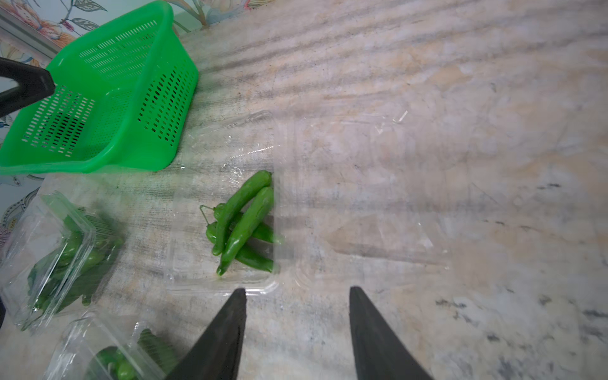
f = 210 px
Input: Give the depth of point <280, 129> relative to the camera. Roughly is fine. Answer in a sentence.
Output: Along the camera's viewing axis, point <280, 129> is 29 cm out.
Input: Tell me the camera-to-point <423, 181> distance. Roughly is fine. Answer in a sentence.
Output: The camera sees point <423, 181> at a depth of 20 cm.
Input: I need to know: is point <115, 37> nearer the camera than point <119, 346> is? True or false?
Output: false
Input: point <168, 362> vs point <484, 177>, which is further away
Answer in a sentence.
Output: Of the pair point <168, 362> and point <484, 177>, the one farther out is point <168, 362>.
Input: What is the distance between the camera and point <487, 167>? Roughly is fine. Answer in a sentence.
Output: Point <487, 167> is at a depth of 19 cm.
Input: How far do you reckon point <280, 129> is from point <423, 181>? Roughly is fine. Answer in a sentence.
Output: Point <280, 129> and point <423, 181> are 18 cm apart.
